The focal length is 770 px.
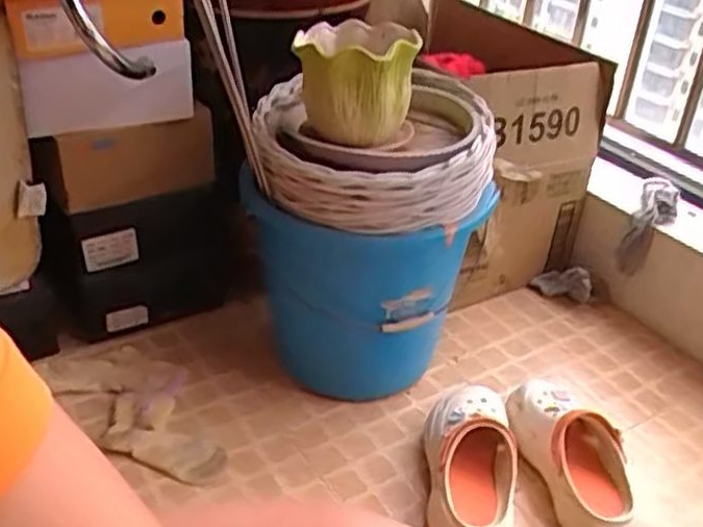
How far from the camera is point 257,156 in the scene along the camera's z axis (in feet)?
3.29

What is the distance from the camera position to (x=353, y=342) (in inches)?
43.11

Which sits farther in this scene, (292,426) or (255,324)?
(255,324)

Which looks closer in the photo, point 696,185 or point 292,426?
point 292,426

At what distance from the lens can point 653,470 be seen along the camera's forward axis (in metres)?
1.11

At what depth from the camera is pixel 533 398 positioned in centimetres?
111.1

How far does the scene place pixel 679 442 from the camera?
1147 millimetres

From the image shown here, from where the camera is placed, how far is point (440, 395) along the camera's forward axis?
3.936 feet

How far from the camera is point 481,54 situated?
4.902 ft

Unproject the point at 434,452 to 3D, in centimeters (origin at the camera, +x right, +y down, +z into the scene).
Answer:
(11.2, 25.5, 104.1)

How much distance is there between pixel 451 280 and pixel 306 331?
0.22 m

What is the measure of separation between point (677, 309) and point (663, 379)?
0.12 m

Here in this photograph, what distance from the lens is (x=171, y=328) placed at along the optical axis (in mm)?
1252

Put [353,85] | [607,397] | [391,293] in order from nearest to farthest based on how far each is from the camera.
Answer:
1. [353,85]
2. [391,293]
3. [607,397]

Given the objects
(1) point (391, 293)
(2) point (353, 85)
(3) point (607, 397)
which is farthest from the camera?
(3) point (607, 397)

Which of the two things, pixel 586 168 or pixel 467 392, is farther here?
pixel 586 168

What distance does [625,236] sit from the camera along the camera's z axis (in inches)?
52.03

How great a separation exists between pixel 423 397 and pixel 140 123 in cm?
58.6

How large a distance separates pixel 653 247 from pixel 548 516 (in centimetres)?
51.4

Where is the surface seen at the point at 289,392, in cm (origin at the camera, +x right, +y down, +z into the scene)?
(-9.5, 19.5, 117.4)

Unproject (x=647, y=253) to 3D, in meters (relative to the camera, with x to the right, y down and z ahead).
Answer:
(0.499, -0.017, 1.300)

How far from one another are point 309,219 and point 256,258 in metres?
0.32

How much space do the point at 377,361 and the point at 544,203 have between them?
44.5 cm
